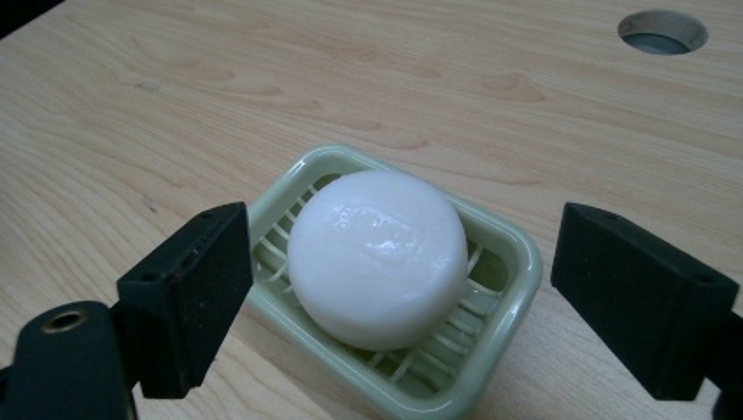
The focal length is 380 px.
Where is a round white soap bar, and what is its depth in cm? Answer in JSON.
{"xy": [377, 254], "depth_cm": 12.9}
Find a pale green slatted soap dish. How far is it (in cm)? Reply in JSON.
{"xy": [503, 289], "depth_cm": 14.6}
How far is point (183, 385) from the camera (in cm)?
6.6
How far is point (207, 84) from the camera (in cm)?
28.9
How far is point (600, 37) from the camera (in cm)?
25.2
